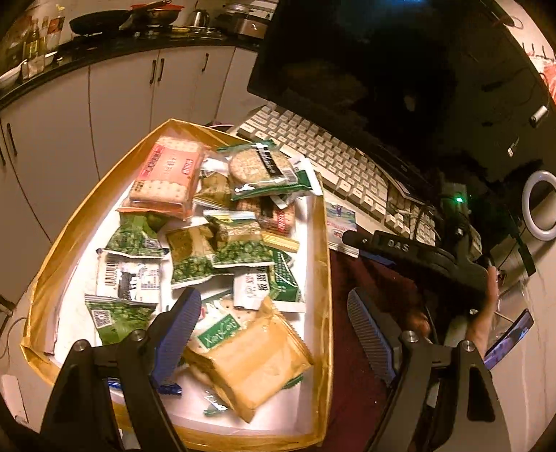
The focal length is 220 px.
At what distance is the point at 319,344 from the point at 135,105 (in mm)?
1105

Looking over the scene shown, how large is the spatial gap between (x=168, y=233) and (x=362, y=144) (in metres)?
0.37

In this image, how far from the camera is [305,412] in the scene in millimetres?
128

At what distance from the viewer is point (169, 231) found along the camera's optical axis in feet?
0.59

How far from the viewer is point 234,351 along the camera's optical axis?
111mm

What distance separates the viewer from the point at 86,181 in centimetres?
69.1

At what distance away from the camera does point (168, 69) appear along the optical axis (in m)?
0.79

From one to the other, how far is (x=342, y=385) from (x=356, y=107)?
0.41 meters

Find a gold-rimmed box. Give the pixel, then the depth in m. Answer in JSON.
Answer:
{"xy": [323, 247], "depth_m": 0.216}

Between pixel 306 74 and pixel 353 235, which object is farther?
pixel 306 74

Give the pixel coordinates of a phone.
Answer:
[511,334]

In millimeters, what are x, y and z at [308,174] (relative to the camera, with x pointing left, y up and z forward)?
(-37, 61, 260)

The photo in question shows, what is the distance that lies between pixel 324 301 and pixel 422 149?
0.35m

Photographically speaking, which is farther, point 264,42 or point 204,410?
point 264,42

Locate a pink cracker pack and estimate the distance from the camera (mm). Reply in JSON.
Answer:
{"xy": [166, 175], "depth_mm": 183}

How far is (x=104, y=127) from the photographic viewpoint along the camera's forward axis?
644mm

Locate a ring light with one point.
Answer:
(544, 207)

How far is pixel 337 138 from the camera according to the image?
0.39 m

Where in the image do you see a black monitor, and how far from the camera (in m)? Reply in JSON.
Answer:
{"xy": [385, 66], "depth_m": 0.265}

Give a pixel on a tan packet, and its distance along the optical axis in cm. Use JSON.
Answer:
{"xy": [254, 359], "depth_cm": 11.3}

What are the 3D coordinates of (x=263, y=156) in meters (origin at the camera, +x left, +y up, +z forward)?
(0.017, 0.080, 0.250)

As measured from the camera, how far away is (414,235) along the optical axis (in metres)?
0.33

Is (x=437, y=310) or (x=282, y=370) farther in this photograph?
(x=437, y=310)
